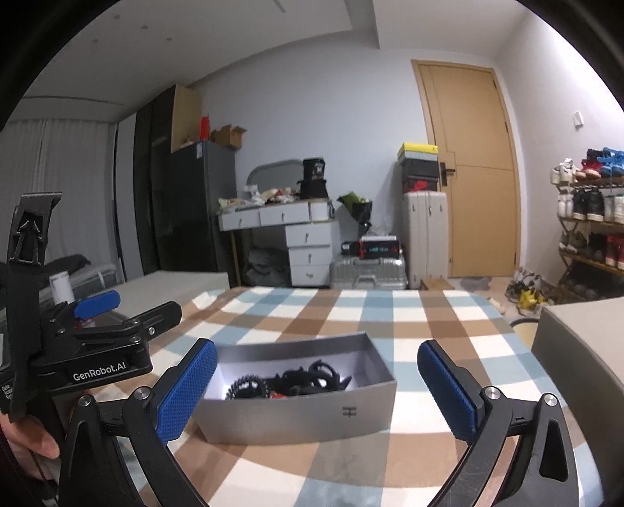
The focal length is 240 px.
Can you tell how far the spot at (352, 183) is from the camera? Give it in m.
Roughly 1.97 meters.
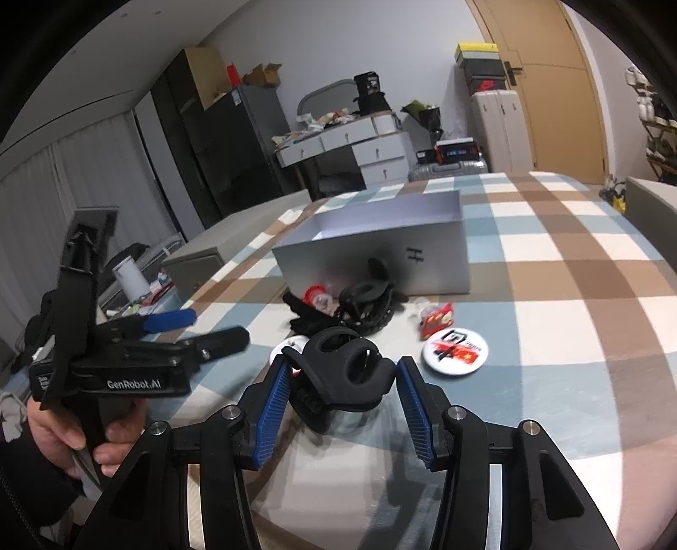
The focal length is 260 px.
Can you tell how far the spot at (498, 181) is from the camera? Give it in m.
Roughly 0.44 meters.
